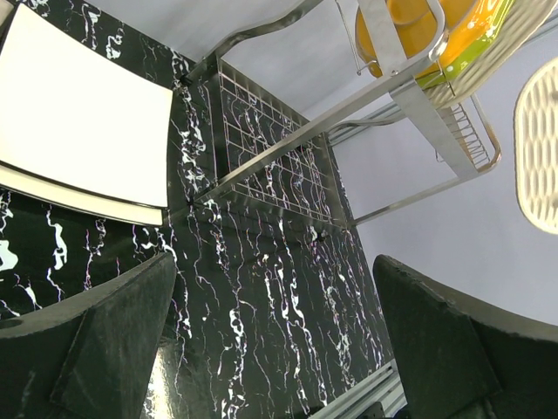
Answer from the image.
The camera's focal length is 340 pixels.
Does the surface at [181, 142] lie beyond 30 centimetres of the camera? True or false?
true
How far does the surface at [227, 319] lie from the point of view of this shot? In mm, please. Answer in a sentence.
Relative to the camera, the surface at [227, 319] sits at a depth of 524 millimetres.
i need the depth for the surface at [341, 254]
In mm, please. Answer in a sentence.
Looking through the camera, the surface at [341, 254] is about 900 millimetres away.
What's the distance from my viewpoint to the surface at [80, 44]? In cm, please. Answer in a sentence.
The range from the camera to the surface at [80, 44] is 45.1 centimetres.
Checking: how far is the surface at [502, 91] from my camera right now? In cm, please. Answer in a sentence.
From where the picture was taken, the surface at [502, 91] is about 86.1 centimetres away.
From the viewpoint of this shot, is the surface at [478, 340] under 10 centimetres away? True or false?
true
